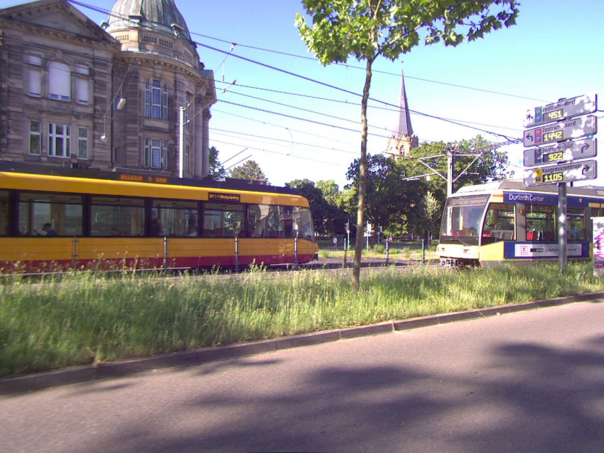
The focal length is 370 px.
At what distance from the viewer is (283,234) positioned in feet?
48.2

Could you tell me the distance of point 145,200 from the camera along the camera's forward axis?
39.7 feet

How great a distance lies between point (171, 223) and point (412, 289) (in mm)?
10189

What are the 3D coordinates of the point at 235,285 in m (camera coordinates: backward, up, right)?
(-6.46, -0.99, -1.16)

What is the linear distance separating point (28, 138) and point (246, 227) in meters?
23.6

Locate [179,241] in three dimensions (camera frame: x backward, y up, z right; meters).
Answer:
(-12.63, -0.51, -4.24)

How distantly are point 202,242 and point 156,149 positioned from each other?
29.6 meters

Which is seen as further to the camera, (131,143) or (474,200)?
(131,143)

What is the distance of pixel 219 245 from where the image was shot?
1344 cm

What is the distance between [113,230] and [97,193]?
2.67 meters

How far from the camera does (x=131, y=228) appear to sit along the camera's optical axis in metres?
12.0

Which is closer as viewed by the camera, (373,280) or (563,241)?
(373,280)

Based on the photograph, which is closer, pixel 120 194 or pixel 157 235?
pixel 157 235

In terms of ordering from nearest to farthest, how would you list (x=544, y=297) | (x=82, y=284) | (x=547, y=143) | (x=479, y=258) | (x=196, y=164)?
(x=82, y=284) < (x=544, y=297) < (x=547, y=143) < (x=479, y=258) < (x=196, y=164)

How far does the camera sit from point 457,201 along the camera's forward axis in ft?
44.8

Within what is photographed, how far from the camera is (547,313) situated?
6807mm

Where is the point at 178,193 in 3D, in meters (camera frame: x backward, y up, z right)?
(-12.59, 1.07, -4.24)

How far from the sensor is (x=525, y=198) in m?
13.6

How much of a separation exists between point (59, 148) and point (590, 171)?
41.1 meters

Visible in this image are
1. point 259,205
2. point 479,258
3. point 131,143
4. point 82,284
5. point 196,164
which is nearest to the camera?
point 82,284

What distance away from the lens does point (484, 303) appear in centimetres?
699

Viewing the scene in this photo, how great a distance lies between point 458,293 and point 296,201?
30.7 feet

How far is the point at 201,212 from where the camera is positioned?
14.3m
